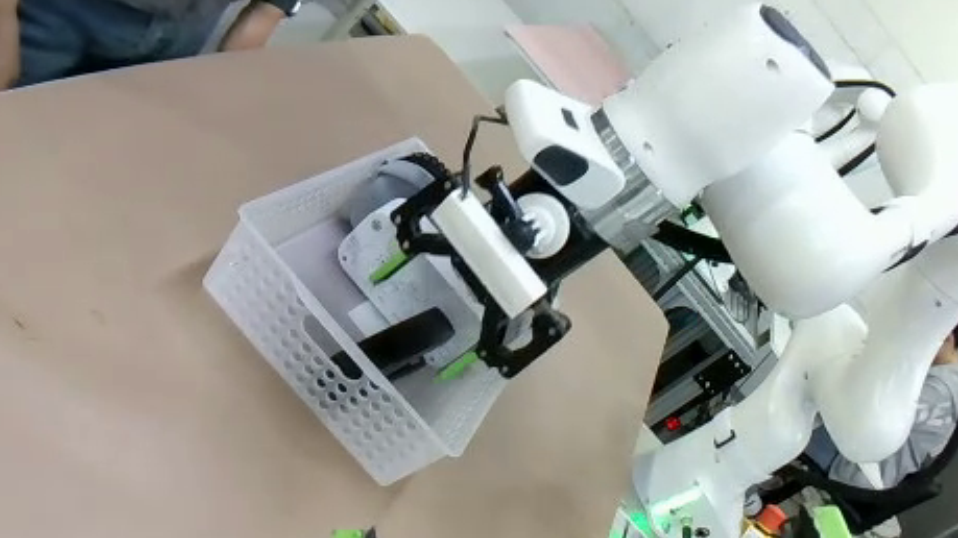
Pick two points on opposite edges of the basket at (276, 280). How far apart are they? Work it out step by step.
Actual size ≈ 21.8 cm
Opposite edges: (302, 181), (414, 471)
Size in pixels = sqrt((414 - 302)^2 + (471 - 181)^2) = 311 px
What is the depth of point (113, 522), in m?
0.345
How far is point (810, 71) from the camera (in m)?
0.413
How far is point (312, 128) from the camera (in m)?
0.703
